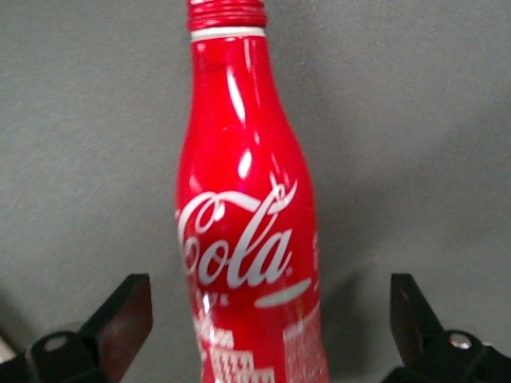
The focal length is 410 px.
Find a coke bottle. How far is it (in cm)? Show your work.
Pixel: (249, 237)
Edge pixels: (176, 191), (310, 181)
Apparent size = √((310 − 176)² + (191 − 181)²) = 134 px
True size ≈ 4.6 cm
Distance = focal length × true size / apparent size = 410 × 4.6 / 134 = 14.1 cm
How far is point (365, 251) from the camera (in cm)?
18.3
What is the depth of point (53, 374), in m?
0.081
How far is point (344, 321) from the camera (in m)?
0.188
